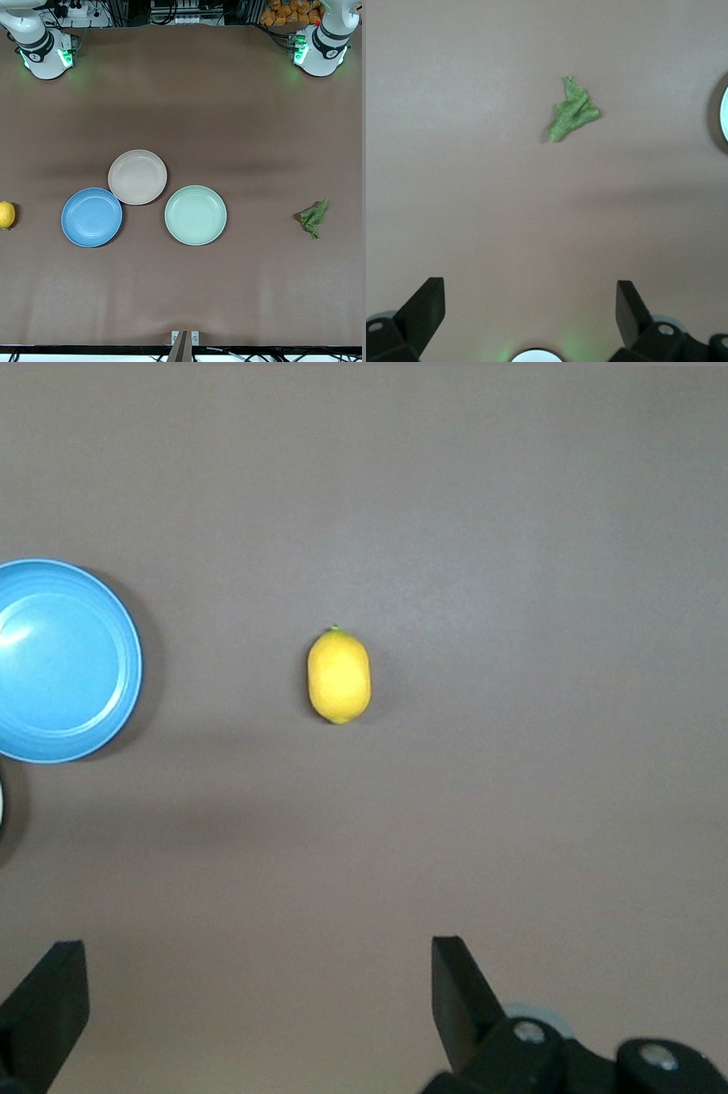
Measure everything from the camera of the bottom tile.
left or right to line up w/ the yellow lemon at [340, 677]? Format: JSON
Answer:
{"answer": "right"}
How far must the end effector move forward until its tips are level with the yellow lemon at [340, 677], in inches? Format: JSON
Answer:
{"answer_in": 14.8}
